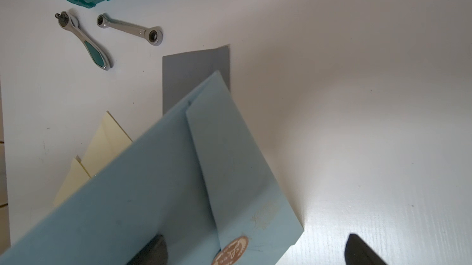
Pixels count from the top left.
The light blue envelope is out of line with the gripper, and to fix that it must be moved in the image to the right.
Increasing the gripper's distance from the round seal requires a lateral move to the right.
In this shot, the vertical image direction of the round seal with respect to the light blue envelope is down.
